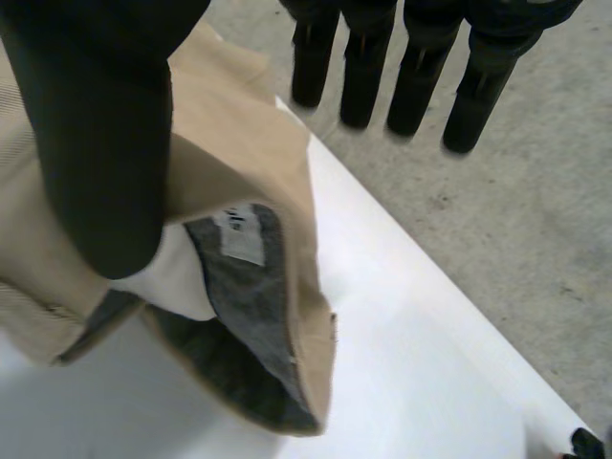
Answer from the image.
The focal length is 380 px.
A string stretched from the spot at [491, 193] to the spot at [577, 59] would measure 19 cm.
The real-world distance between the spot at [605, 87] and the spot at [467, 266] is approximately 28 cm.
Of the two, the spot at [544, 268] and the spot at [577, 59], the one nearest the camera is the spot at [577, 59].
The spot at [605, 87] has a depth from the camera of 44 cm.
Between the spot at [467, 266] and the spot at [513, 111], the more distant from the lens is the spot at [467, 266].
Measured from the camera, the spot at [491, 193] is 53 cm away.
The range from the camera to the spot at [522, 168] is 50 cm.
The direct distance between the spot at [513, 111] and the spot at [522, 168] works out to 8 cm.
